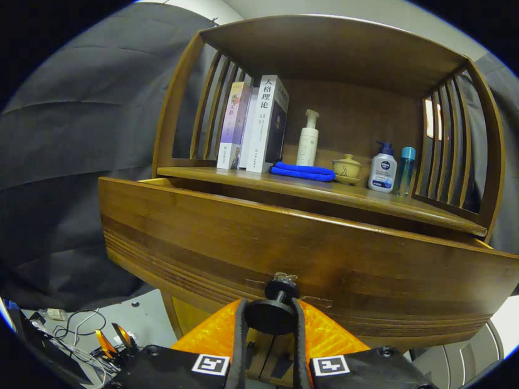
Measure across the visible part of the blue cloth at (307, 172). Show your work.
Physical size ≈ 13.3 cm
Edges: (271, 167), (335, 176)
Size in pixels = √((335 − 271)² + (176 − 167)²) = 65 px
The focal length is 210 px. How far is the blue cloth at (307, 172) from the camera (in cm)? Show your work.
Depth = focal length × physical size / size in pixels = 210 × 13.3 / 65 = 43.0 cm
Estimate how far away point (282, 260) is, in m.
0.147
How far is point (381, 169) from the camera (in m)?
0.423
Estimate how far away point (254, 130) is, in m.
0.375
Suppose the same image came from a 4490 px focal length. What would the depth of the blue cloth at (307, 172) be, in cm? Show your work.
Depth = focal length × physical size / size in pixels = 4490 × 13.3 / 65 = 918.7 cm
